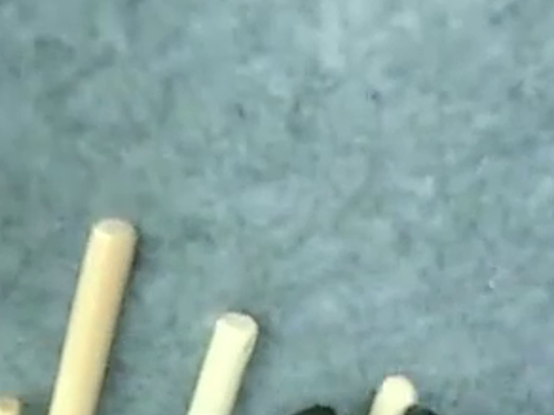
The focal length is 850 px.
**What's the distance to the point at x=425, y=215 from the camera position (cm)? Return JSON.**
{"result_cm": 11.0}

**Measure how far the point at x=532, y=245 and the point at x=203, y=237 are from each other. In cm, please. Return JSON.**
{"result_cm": 4.3}

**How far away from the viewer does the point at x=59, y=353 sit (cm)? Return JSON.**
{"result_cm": 12.4}

